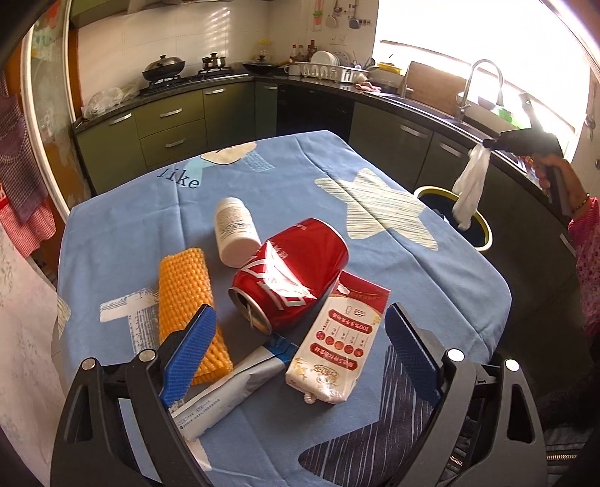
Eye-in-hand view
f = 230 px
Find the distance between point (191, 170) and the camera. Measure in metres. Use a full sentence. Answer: From the viewpoint of this photo, point (191, 170) is 0.372 m away.
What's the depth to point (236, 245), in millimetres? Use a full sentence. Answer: The z-distance from the camera to point (236, 245) is 230 mm.
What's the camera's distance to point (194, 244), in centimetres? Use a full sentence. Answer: Point (194, 244) is at a depth of 27.7 cm.
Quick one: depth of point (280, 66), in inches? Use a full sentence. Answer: The camera is separated from point (280, 66) by 52.4 in.
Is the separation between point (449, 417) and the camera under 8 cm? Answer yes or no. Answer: Yes
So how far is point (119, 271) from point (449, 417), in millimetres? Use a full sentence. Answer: Measured point to point, point (119, 271) and point (449, 417) are 337 mm apart.
